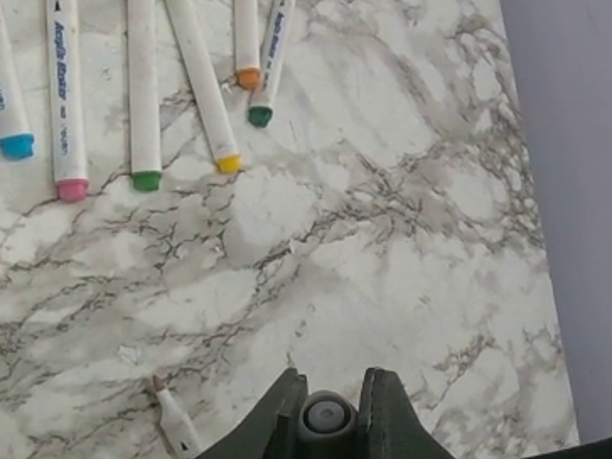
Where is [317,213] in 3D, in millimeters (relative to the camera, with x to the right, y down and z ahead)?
(8, -9, 402)

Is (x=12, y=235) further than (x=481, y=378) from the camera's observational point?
No

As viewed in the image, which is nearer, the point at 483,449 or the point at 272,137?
the point at 272,137

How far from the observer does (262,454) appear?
91 mm

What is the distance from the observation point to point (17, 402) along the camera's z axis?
251mm

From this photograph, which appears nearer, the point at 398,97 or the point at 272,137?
the point at 272,137

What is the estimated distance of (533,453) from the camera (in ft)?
1.849

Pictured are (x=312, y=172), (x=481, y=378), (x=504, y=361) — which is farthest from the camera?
(x=504, y=361)

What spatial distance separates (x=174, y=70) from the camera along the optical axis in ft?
1.114

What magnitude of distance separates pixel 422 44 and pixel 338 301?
246mm

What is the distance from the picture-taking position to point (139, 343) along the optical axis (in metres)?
0.294

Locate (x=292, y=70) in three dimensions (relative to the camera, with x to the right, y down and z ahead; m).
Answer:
(-0.007, -0.094, 0.409)

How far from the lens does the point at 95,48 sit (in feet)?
1.014

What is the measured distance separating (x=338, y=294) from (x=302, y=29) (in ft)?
0.540

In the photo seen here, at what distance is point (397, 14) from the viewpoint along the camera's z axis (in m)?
0.515

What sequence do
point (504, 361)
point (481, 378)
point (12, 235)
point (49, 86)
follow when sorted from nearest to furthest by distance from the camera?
1. point (12, 235)
2. point (49, 86)
3. point (481, 378)
4. point (504, 361)

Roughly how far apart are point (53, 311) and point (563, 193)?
557mm

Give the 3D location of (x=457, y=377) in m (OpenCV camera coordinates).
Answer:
(0.116, 0.113, 0.489)

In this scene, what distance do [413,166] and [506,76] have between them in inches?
9.07

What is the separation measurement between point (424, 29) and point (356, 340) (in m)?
0.275

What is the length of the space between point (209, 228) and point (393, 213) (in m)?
0.167

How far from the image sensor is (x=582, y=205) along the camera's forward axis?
0.667 m

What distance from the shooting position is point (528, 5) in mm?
695
